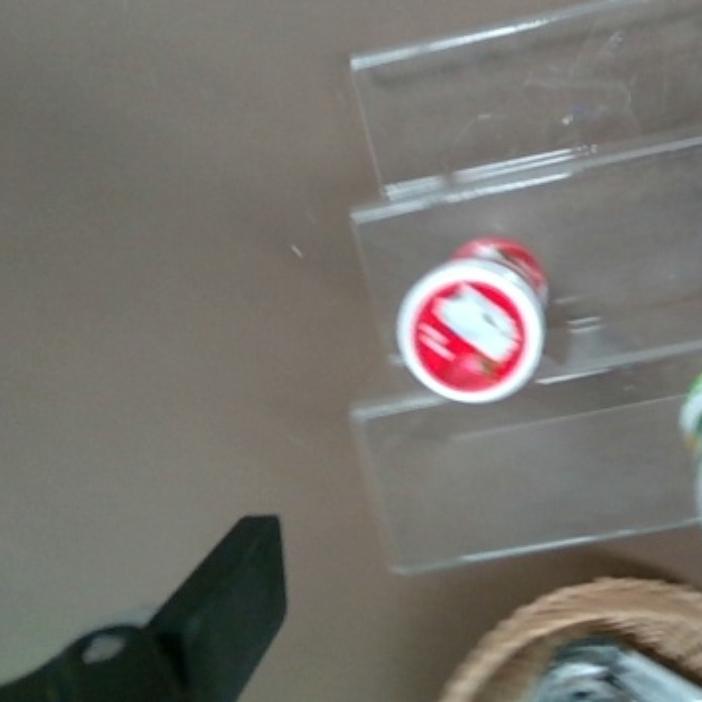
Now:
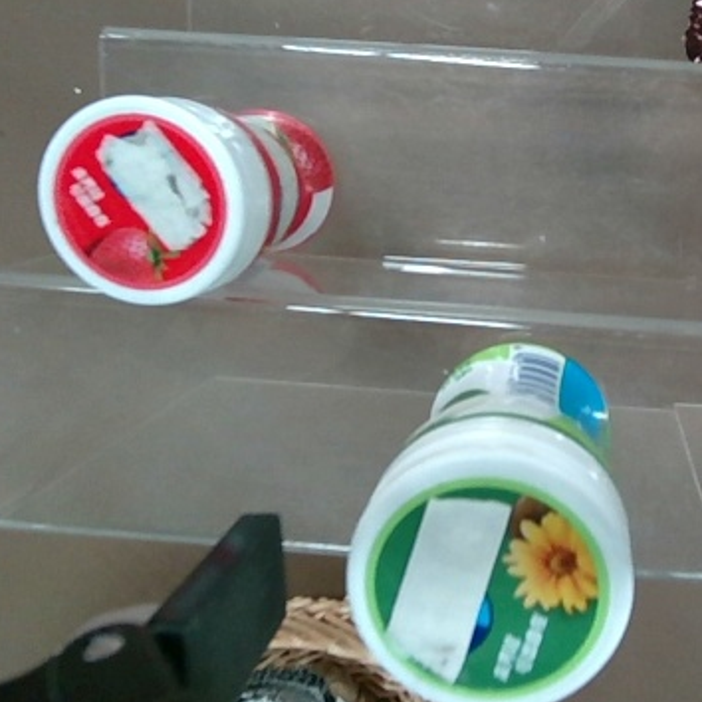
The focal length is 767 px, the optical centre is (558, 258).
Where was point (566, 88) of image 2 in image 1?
[688, 162]
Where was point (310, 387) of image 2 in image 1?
[590, 426]
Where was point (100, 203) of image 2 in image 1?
[445, 345]
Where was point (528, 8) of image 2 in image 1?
[625, 98]
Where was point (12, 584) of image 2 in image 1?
[341, 634]
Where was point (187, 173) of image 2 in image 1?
[495, 309]
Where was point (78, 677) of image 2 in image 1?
on the gripper
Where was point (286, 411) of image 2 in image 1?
[578, 446]
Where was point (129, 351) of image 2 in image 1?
[465, 434]
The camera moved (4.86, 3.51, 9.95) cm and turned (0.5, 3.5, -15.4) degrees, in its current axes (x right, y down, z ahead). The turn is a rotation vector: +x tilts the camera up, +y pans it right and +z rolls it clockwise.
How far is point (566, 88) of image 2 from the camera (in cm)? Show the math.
Match in image 1: (688, 162)
Lens distortion: small
Corrected for the turn = (688, 162) rotated by (-0.5, -3.5, 15.4) degrees = (660, 201)
Shift in y = 201 - 88 = 113 px
Pixels from centre = 201 - 258 = -57 px
Depth = (focal length * move down - pixels from centre * move ahead) / shift = (767 * 3.51 - (-57) * 9.95) / 113 = (2692.17 - (-567.15)) / 113 = 3259.32 / 113 = 28.8 cm
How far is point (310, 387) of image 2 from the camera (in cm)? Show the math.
Match in image 1: (590, 426)
Lens distortion: small
Corrected for the turn = (590, 426) rotated by (-0.5, -3.5, 15.4) degrees = (497, 429)
Shift in x = 497 - 310 = 187 px
Pixels from centre = 497 - 558 = -61 px
Depth = (focal length * move right - pixels from centre * move ahead) / shift = (767 * 4.86 - (-61) * 9.95) / 187 = (3727.62 - (-606.95)) / 187 = 4334.57 / 187 = 23.2 cm
